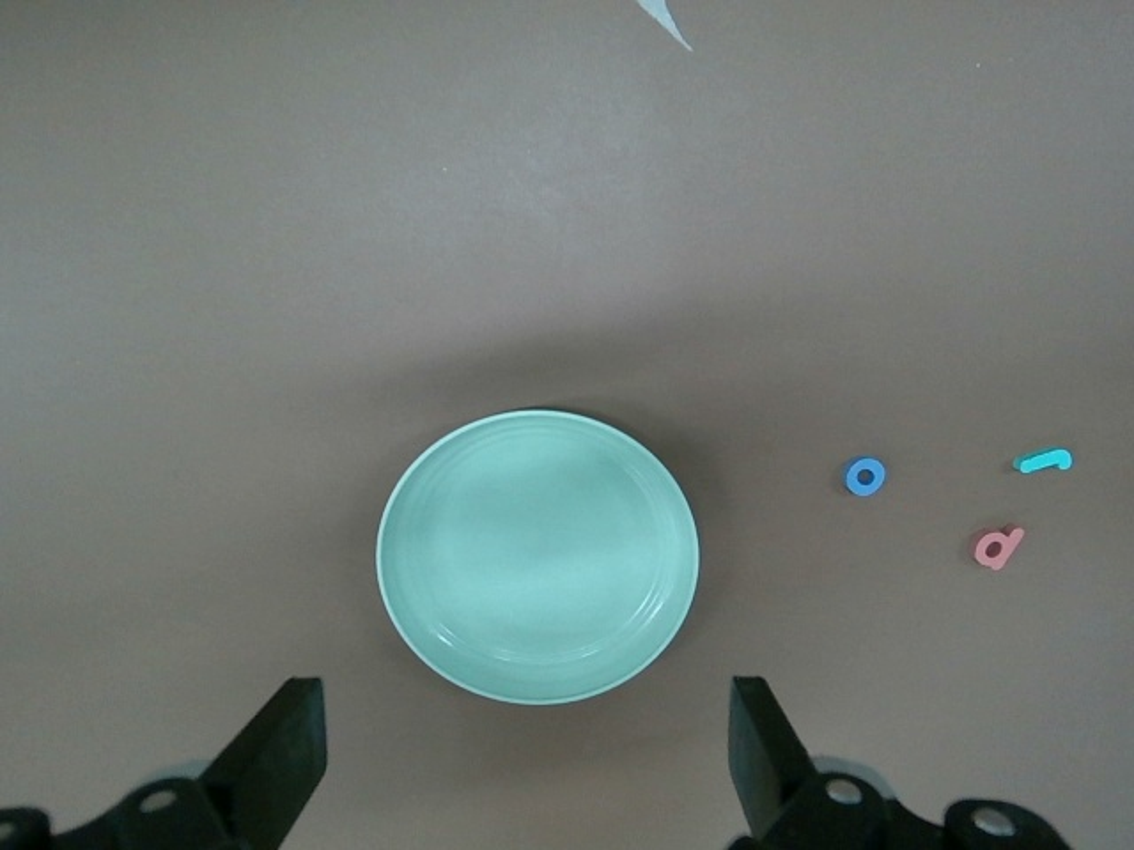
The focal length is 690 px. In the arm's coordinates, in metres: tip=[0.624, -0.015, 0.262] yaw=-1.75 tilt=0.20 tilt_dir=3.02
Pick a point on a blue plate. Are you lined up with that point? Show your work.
Blue plate: pixel (537, 535)
Where the gripper would land: (549, 418)
Error right in the image ≈ -0.010 m
Error up in the image ≈ -0.080 m
Image right, in the arm's axes = (cos(yaw), sin(yaw)) = (cos(-1.75), sin(-1.75)) = (-0.178, -0.984)
Image up, in the arm's axes = (-sin(yaw), cos(yaw)) = (0.984, -0.178)
Move = error right × image right + error up × image up = -0.010 × (-0.178, -0.984) + (-0.080) × (0.984, -0.178) = (-0.077, 0.024) m
Goal = tip + move = (0.624, -0.015) + (-0.077, 0.024) = (0.547, 0.009) m
Length of the move = √((-0.077)² + 0.024²) = 0.081 m
Lined up (within 0.02 m)? 0.081 ≥ 0.02, so no
